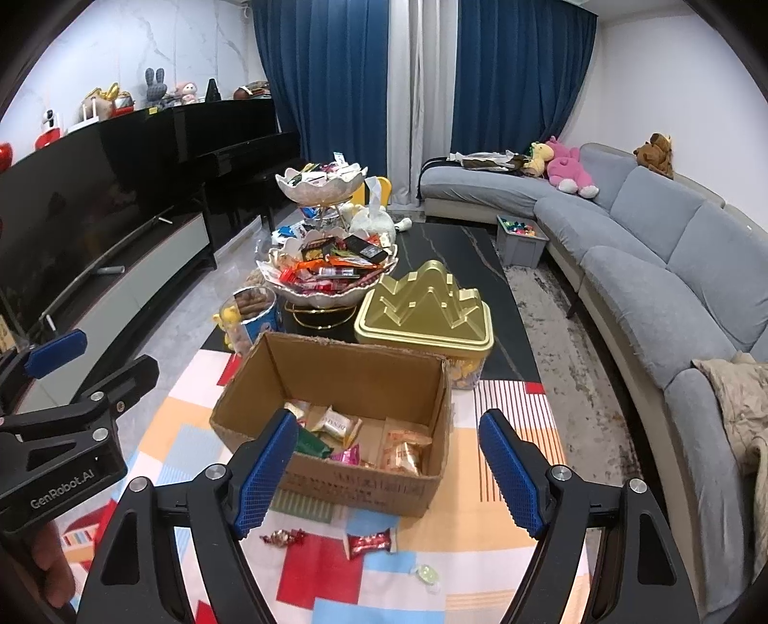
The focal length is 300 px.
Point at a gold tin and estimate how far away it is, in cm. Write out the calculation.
Location: (424, 312)
Opposite edges: (372, 289), (492, 345)
Size in pixels = √((492 - 372)² + (345 - 289)²) = 132 px
Real size ≈ 19.5 cm
Distance from the camera = focal length · real size / size in pixels = 300 · 19.5 / 132 = 44.3 cm
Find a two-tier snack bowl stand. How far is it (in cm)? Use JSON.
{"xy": [330, 268], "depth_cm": 53.3}
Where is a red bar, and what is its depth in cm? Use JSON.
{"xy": [369, 543], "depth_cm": 27.9}
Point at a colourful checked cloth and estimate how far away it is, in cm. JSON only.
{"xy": [335, 570], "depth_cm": 26.2}
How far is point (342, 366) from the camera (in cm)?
36.4
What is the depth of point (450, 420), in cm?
26.4
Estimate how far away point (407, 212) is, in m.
2.278
